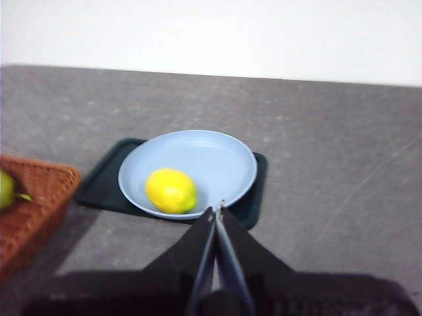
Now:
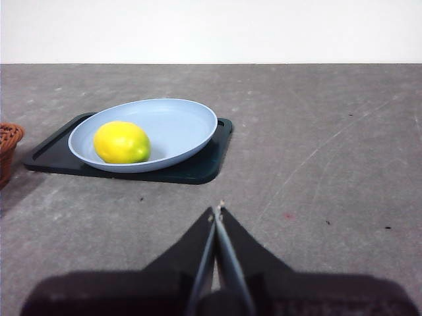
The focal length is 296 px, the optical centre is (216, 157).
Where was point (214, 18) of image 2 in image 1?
[244, 33]
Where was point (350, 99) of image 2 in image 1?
[379, 134]
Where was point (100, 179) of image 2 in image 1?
[149, 220]
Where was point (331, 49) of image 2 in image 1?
[360, 69]
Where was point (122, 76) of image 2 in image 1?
[151, 89]
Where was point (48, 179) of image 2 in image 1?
[100, 217]
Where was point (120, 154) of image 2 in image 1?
[173, 205]
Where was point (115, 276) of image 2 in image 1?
on the gripper
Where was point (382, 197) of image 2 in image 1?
[411, 258]
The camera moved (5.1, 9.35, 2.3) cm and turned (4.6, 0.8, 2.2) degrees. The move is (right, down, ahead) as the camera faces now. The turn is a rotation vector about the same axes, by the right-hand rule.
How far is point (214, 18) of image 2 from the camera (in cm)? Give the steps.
Match in image 1: (244, 33)
Lens distortion: small
With the camera's turn undone = (244, 33) rotated by (-4.6, -0.8, -2.2) degrees = (235, 59)
Parallax in y = 59 − 18 = 41 px
Pixels from centre = 59 − 157 = -98 px
Depth = (focal length × move down − pixels from centre × move ahead) ÷ parallax = (296 × 9.35 − (-98) × 2.3) ÷ 41 = (2767.6 − (-225.4)) ÷ 41 = 2993 ÷ 41 = 73.0 cm
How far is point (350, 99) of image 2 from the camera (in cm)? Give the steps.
Match in image 1: (379, 134)
Lens distortion: small
With the camera's turn undone = (379, 134) rotated by (-4.6, -0.8, -2.2) degrees = (373, 152)
Parallax in y = 152 − 99 = 53 px
Pixels from centre = 152 − 157 = -5 px
Depth = (focal length × move down − pixels from centre × move ahead) ÷ parallax = (296 × 9.35 − (-5) × 2.3) ÷ 53 = (2767.6 − (-11.5)) ÷ 53 = 2779.1 ÷ 53 = 52.4 cm
